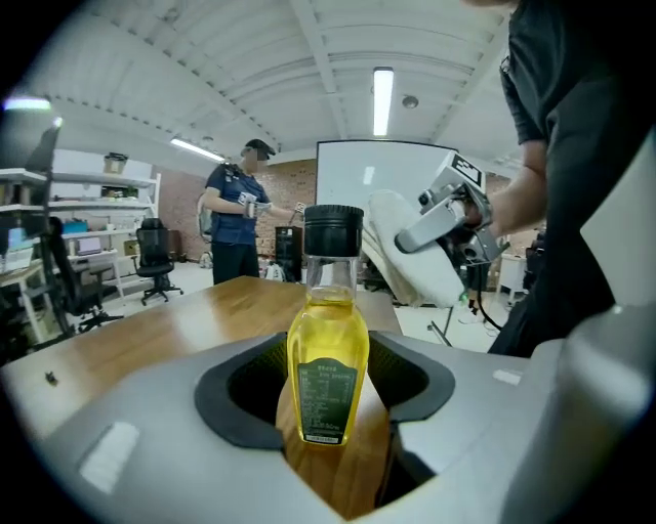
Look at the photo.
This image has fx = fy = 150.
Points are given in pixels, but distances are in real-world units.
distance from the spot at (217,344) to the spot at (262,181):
3644 millimetres
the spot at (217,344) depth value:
214 millimetres
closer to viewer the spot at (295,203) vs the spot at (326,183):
the spot at (326,183)
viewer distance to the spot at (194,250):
3594 millimetres
